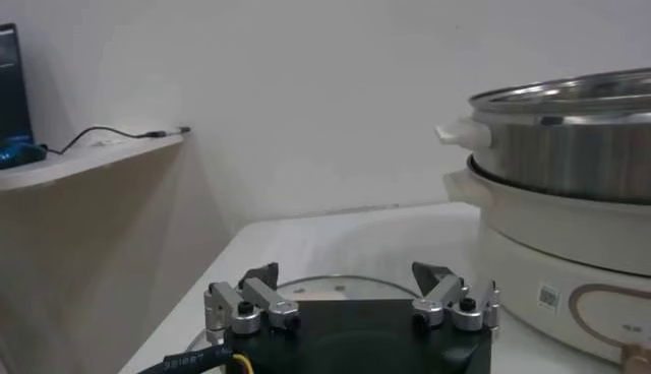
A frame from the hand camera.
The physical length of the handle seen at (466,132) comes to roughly 5.2 centimeters.
